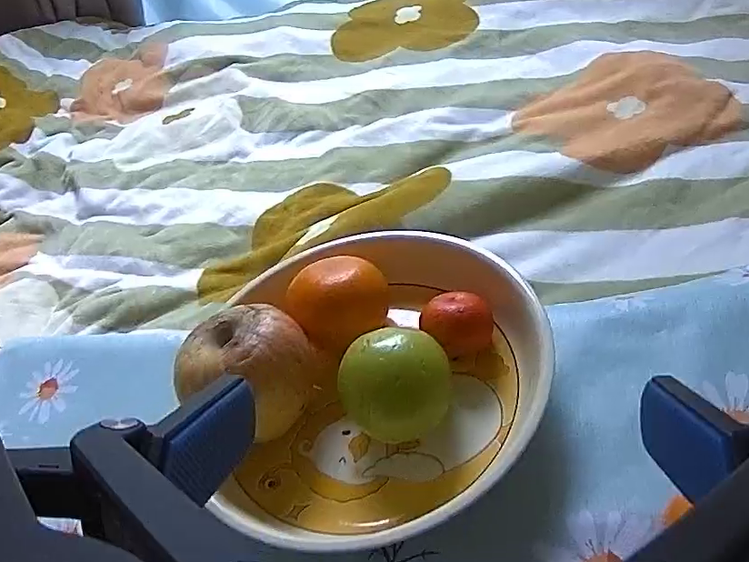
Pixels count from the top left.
Width across the green apple located at (395, 381), please. 5.3 centimeters
Which sits further from the lens, the flowered quilt located at (627, 123) or the green apple located at (395, 381)? the flowered quilt
Report the point-to-point distance between the flowered quilt located at (627, 123) and the green apple located at (395, 381). 59.6 centimeters
